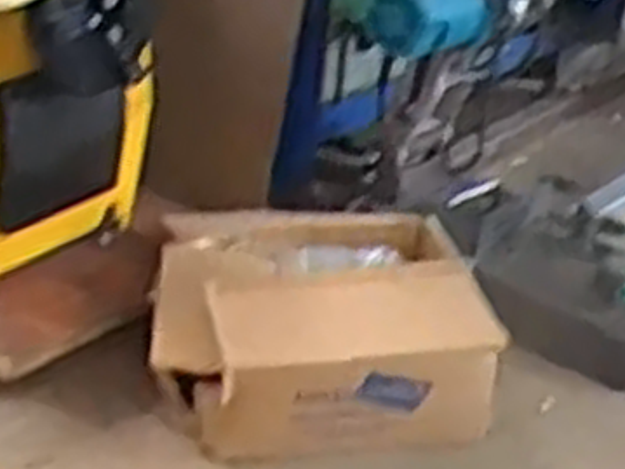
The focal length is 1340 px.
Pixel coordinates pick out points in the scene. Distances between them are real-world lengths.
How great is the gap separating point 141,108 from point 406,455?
50.6 centimetres

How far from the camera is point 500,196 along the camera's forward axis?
1.852m

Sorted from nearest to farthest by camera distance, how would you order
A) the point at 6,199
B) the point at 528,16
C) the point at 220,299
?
the point at 220,299
the point at 6,199
the point at 528,16

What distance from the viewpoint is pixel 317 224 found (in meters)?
1.656

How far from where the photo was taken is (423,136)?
189.5 centimetres

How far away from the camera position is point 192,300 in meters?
1.441

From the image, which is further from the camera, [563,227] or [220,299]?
[563,227]

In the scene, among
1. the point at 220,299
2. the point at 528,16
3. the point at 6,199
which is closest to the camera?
the point at 220,299

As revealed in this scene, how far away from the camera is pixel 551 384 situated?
5.260 feet

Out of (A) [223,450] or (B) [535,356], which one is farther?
(B) [535,356]

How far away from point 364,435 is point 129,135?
0.453 metres

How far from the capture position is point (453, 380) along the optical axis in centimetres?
145.9

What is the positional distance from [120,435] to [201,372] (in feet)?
0.487

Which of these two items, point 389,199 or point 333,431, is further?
point 389,199

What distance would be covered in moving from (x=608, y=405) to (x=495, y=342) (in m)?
0.219

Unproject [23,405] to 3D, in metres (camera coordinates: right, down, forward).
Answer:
(-0.322, 0.190, 1.479)

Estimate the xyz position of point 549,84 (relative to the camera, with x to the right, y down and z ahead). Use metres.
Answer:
(0.437, -0.277, 2.498)

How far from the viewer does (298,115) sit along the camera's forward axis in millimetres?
2054

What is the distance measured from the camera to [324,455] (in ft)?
4.837

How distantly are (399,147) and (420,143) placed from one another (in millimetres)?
42

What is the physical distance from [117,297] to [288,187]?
2.175 feet

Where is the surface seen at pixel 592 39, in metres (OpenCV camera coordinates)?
(0.536, -0.373, 2.589)

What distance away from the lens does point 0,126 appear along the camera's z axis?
151.1 centimetres
